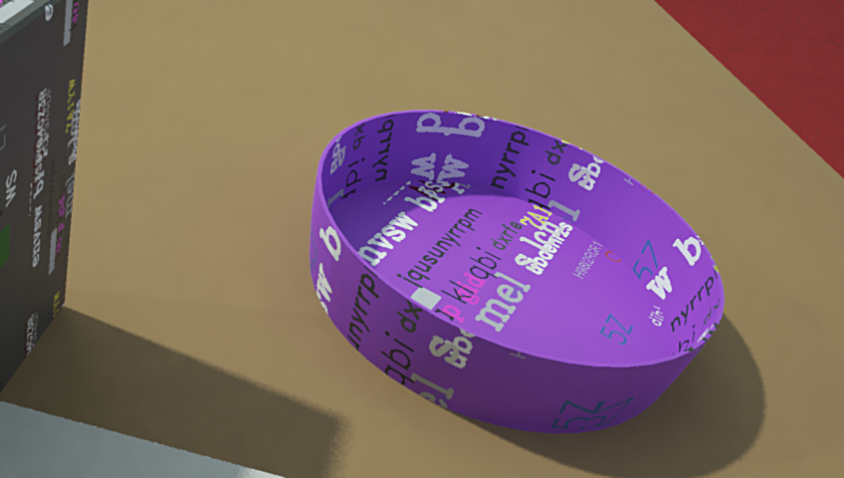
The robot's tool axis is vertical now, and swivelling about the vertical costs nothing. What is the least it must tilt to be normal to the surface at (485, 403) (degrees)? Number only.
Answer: 80
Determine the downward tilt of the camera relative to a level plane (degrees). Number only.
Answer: 33
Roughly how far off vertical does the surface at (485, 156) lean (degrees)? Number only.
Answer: 8
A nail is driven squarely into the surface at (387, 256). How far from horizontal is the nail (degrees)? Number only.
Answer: 90
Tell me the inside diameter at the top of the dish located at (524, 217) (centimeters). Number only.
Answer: 12
